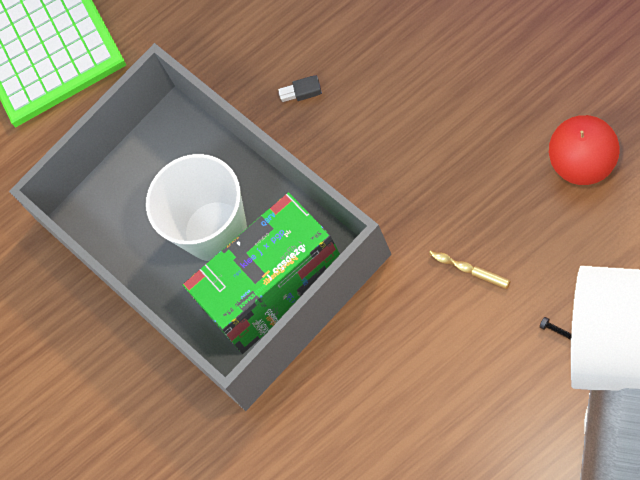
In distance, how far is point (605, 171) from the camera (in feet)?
4.76

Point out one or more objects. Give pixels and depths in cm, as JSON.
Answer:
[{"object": "box", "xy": [263, 272], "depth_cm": 143.8}, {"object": "cup", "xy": [197, 205], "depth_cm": 154.8}]

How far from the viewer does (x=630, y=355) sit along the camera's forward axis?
105.2 centimetres

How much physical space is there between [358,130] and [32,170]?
0.32m

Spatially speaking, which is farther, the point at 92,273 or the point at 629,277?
the point at 92,273

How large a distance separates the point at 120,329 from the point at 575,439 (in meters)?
0.44

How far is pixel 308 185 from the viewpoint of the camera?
1.50 m

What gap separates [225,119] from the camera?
1548mm

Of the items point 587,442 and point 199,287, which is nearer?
point 587,442

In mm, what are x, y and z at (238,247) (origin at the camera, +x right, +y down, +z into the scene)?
(-74, 7, 1451)

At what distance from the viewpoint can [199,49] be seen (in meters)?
1.63

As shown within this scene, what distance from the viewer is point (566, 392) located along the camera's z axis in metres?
1.42

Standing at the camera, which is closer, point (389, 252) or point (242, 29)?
point (389, 252)

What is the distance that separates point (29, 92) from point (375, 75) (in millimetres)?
354

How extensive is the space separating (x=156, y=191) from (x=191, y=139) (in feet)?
0.37

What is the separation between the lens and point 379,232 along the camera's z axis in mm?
1448

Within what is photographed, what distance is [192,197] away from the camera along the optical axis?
1.54 meters

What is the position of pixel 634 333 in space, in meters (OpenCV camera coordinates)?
(0.206, 0.061, 1.050)
